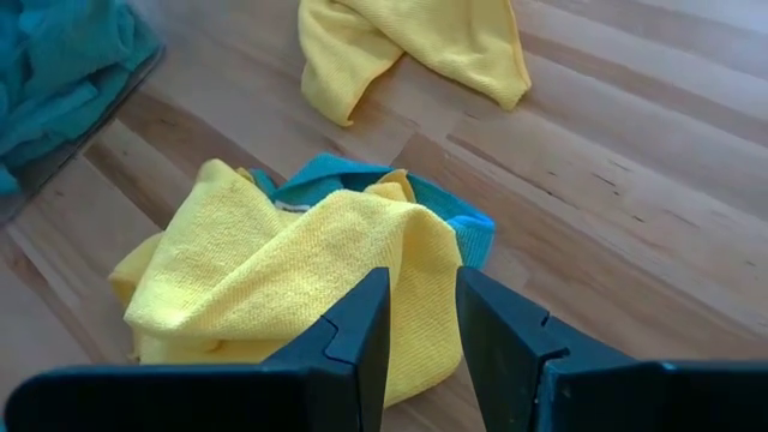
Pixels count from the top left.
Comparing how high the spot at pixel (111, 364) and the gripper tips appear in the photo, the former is lower.
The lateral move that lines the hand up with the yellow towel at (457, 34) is 38 millimetres to the right.
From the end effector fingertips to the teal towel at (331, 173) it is 164 millimetres.
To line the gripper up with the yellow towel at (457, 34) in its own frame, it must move 82 millimetres up.
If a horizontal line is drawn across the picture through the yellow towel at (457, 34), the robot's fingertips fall below it.
